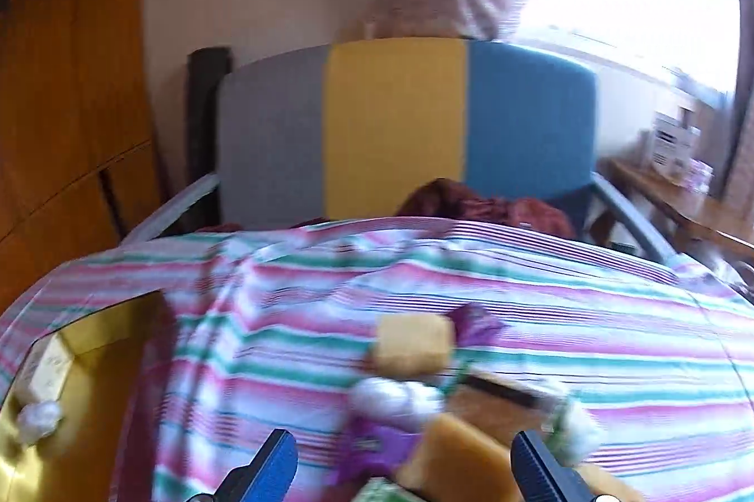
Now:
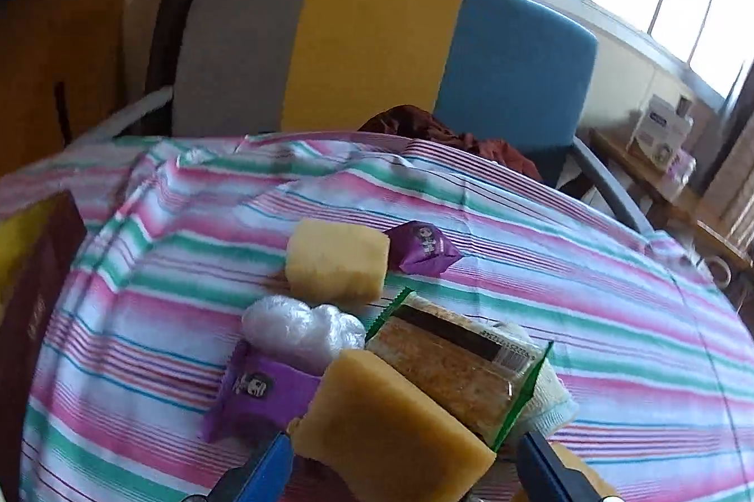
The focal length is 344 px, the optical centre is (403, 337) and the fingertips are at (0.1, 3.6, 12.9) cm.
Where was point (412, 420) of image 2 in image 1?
[480, 455]
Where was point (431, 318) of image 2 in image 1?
[486, 382]
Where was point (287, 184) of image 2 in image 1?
[357, 277]
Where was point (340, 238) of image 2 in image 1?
[413, 327]
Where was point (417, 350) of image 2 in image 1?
[478, 407]
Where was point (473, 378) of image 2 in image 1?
[520, 422]
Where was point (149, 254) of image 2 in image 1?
[249, 346]
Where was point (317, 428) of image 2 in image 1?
[419, 468]
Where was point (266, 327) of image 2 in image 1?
[371, 402]
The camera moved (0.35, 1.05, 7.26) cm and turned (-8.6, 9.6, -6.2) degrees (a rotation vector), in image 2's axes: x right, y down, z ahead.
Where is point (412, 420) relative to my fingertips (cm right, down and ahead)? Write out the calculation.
In image 1: (480, 455)
Lens distortion: too large to triangulate
Estimated depth ≈ 12.9 cm
Right of the camera = (x - centre x) · depth / focal length = (412 - 403) · 12.9 / 344 = 0.3 cm
Down from the camera = (y - centre y) · depth / focal length = (420 - 337) · 12.9 / 344 = 3.1 cm
From the fingertips = (right, down, depth) - fingertips = (0.3, 3.1, 12.9) - (0.1, 3.6, 12.9) = (0.2, -0.5, 0.0) cm
Between the fingers? yes
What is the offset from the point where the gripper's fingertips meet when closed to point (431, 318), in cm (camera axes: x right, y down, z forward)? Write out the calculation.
In image 1: (486, 382)
Lens distortion: too large to triangulate
Estimated depth ≈ 18.8 cm
Right of the camera = (x - centre x) · depth / focal length = (431 - 403) · 18.8 / 344 = 1.5 cm
Down from the camera = (y - centre y) · depth / focal length = (318 - 337) · 18.8 / 344 = -1.0 cm
From the fingertips = (right, down, depth) - fingertips = (1.5, -1.0, 18.8) - (0.1, 3.6, 12.9) = (1.4, -4.6, 5.9) cm
Between the fingers? no
